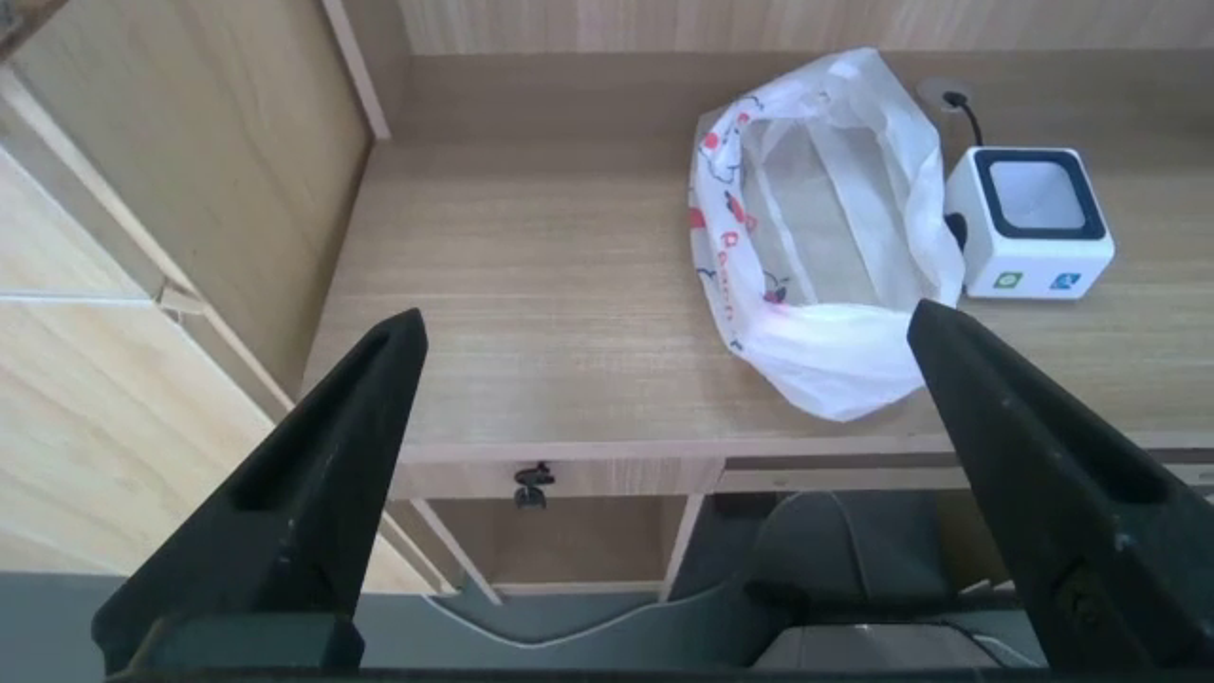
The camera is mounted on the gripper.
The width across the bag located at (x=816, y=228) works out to 20.6 centimetres.
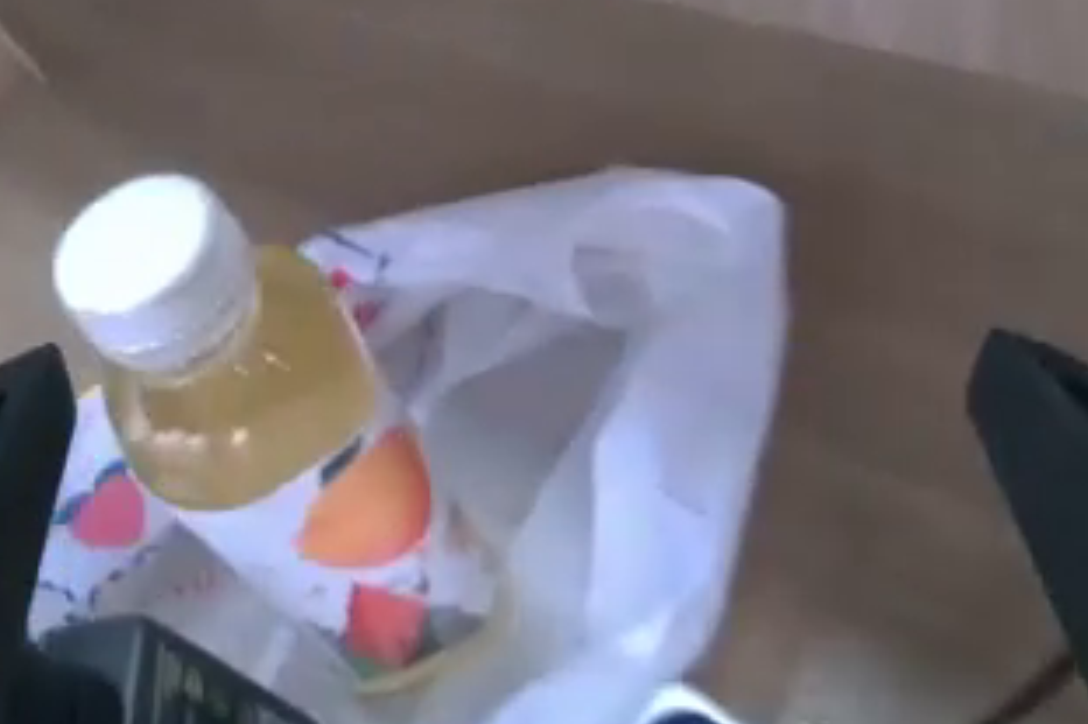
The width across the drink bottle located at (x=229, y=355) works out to 5.7 centimetres.
